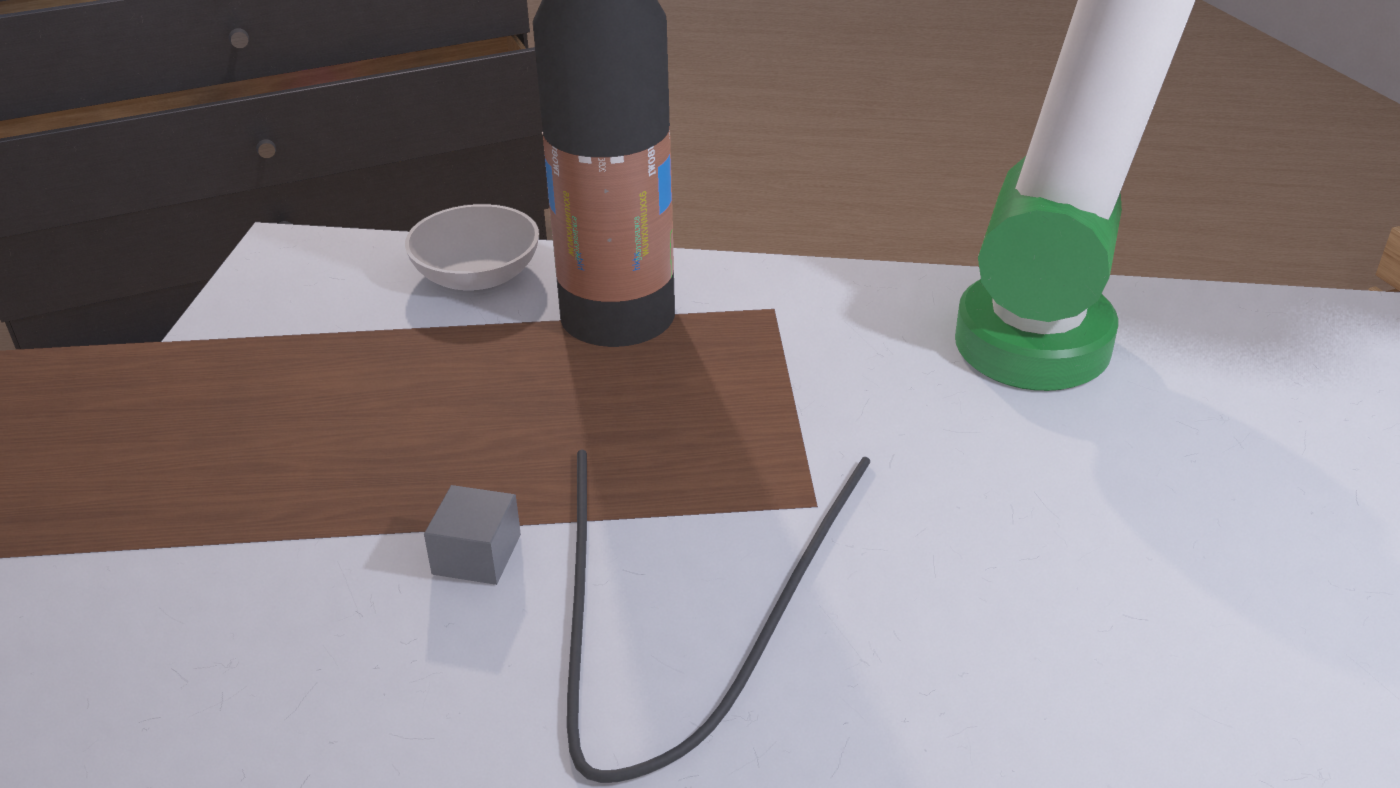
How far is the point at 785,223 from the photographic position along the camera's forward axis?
2.828m

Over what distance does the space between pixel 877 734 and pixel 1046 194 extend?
14.77 inches

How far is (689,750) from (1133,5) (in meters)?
0.493

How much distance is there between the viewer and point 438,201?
2.176 meters

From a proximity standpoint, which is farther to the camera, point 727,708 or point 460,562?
point 460,562

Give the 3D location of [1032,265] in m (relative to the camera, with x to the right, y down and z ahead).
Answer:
(0.220, -0.085, 0.880)

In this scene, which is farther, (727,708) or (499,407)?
(499,407)

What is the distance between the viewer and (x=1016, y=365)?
3.016ft

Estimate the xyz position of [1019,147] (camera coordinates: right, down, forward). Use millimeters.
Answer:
(743, -573, 3088)

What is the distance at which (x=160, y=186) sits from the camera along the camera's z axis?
1.957m

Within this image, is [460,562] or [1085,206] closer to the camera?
[460,562]

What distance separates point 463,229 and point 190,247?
114.5 cm

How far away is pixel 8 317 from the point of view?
2010mm

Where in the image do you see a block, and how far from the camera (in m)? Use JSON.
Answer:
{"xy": [473, 534], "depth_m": 0.772}

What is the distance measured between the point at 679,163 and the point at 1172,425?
2248mm

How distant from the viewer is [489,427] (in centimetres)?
90.6

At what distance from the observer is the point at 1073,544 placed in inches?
31.89

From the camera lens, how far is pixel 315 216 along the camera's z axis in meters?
2.108
